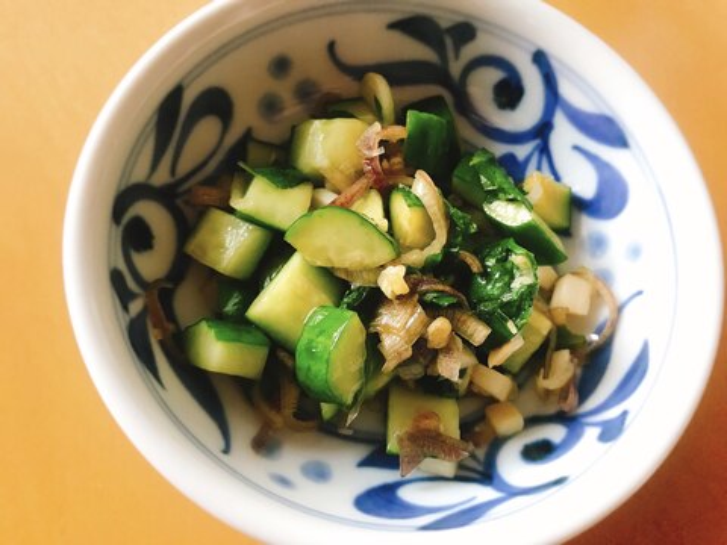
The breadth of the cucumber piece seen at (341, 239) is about 11 millimeters.
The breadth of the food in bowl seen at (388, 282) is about 79 millimeters.
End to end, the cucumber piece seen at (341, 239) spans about 20 millimeters.
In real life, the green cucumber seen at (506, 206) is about 27 millimeters long.
